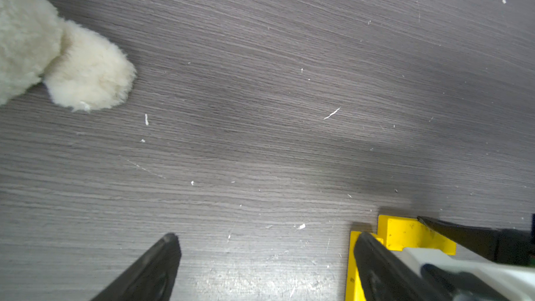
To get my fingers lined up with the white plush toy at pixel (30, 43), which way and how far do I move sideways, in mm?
It's 144 mm left.
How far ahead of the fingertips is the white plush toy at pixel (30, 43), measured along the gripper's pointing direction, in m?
Still 0.070 m.
